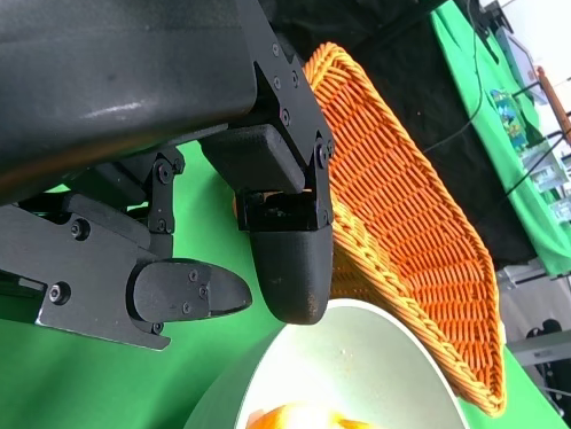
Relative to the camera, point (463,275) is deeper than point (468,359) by 0.07 m.
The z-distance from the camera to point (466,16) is 0.99 m.
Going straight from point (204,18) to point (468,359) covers 0.40 m.
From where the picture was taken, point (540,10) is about 1.68 m away.
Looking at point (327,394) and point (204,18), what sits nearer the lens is point (204,18).
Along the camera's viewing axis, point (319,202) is 0.13 m out.
